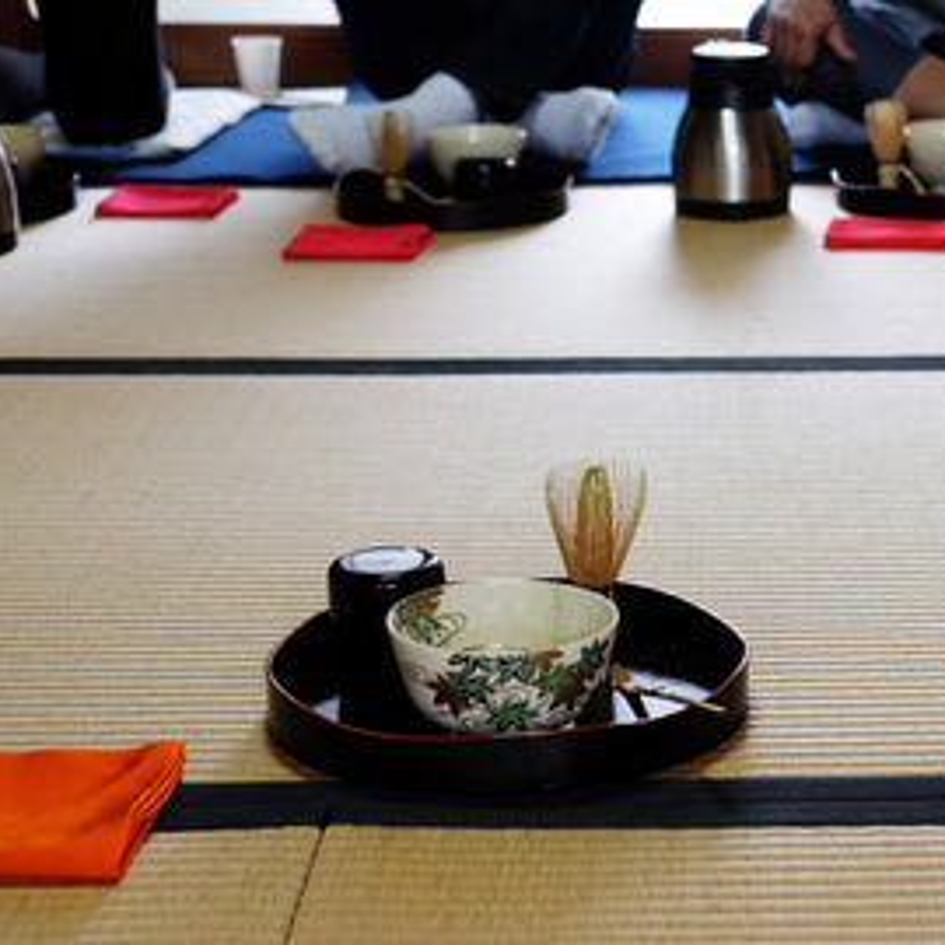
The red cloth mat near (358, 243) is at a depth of 3.0 m.
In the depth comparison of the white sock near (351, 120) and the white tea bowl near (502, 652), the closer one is the white tea bowl.
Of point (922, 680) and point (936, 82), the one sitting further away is point (936, 82).
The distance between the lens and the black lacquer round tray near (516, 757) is 1.8 m.
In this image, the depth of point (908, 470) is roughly 2.3 m.
